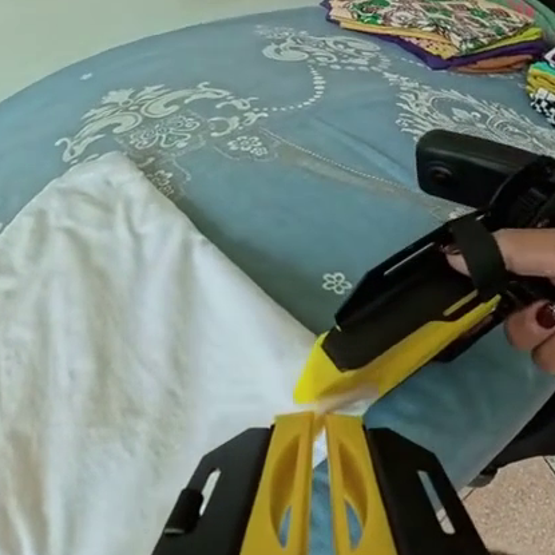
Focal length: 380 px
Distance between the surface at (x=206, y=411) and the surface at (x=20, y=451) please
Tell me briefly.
I get 0.166m.
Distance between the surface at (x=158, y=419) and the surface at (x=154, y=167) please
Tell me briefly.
Estimated: 0.371m.
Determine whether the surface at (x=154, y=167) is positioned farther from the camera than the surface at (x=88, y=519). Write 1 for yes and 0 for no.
1
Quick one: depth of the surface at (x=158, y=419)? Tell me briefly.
Close to 0.280m.
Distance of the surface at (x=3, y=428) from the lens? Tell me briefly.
Estimated at 0.265m.
